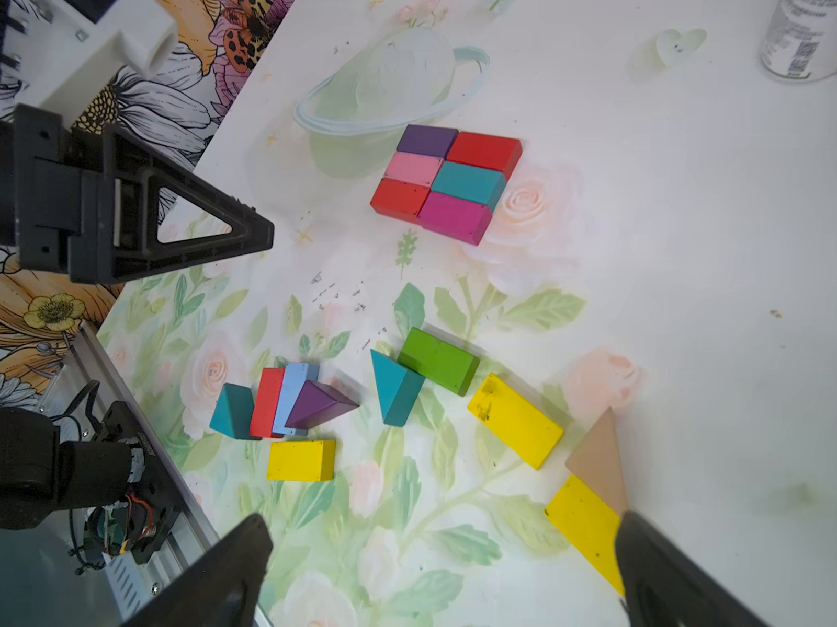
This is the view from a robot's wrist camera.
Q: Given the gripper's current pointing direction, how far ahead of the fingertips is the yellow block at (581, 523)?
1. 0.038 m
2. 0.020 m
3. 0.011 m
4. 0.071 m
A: 4
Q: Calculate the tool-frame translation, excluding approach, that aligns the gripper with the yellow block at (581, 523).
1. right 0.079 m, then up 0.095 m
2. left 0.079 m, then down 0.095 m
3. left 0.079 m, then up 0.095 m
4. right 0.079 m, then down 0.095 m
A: 4
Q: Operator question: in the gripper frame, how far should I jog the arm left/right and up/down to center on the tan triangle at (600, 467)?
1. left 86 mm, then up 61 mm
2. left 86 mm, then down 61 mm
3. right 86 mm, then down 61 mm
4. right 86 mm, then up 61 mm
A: 3
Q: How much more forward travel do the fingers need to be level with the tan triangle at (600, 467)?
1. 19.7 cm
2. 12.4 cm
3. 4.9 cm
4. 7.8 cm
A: 4
